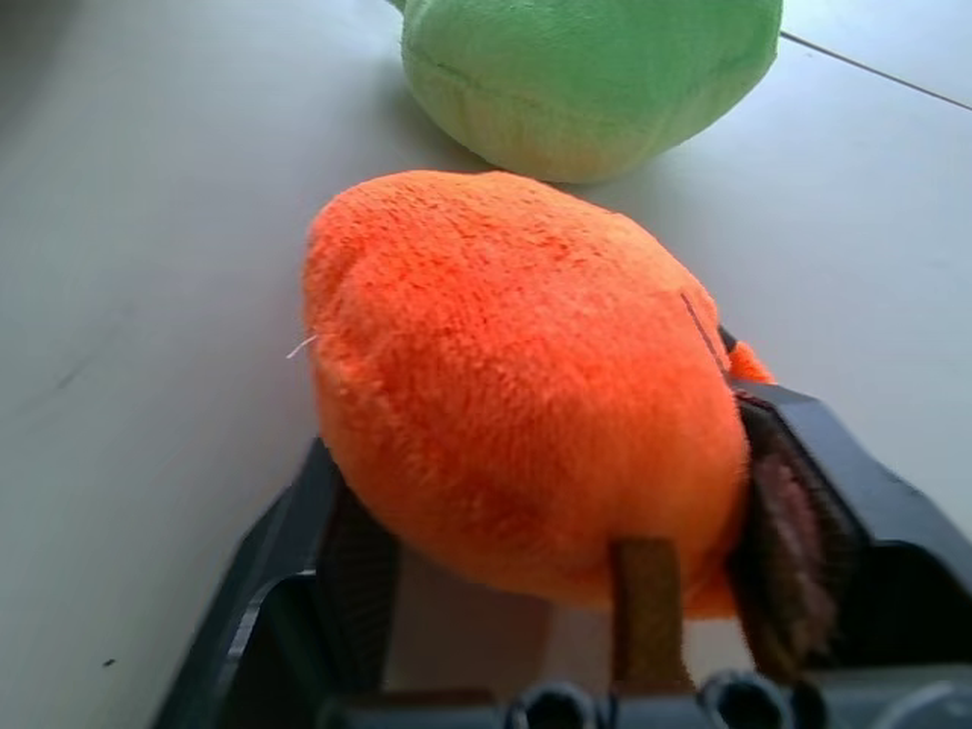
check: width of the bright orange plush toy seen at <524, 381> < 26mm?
no
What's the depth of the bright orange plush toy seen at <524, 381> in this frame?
Somewhere near 64mm.
